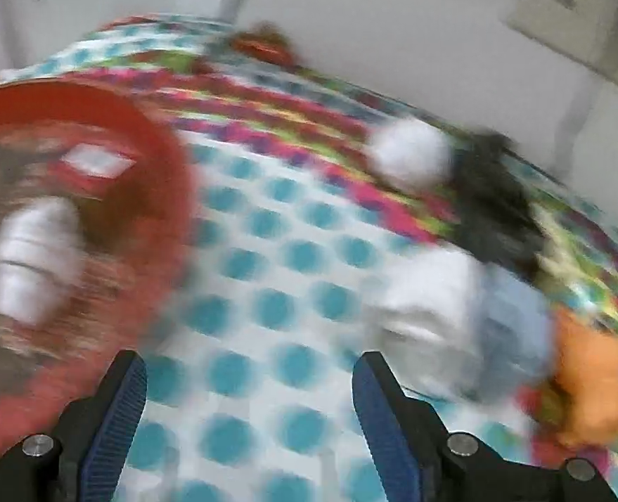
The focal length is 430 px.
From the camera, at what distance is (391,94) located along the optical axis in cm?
40.5

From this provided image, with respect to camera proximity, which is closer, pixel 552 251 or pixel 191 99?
pixel 552 251

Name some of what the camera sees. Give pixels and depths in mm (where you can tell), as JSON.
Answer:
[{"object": "red box", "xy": [95, 166]}, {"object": "rolled white sock", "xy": [32, 257], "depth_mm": 177}, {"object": "round red tray", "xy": [173, 201]}]

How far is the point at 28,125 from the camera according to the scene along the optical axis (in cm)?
30.3

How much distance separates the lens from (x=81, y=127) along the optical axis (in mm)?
308

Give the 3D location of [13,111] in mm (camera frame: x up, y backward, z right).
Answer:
(123, -296, -251)

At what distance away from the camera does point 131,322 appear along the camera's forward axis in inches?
6.65

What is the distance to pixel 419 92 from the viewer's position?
1.273 ft

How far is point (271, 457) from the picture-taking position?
175mm

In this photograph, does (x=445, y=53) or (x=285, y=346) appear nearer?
(x=285, y=346)

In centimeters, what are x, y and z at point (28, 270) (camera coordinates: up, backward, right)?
(-1.0, -17.5, -13.3)

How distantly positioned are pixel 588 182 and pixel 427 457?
37.3 cm

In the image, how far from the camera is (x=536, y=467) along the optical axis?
0.242 ft

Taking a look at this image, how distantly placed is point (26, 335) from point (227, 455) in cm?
12.2

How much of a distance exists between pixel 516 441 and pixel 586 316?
11.8cm

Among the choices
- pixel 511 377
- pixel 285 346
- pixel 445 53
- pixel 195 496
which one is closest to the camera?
pixel 195 496

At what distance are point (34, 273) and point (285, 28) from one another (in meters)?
0.361

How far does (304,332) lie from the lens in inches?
8.71
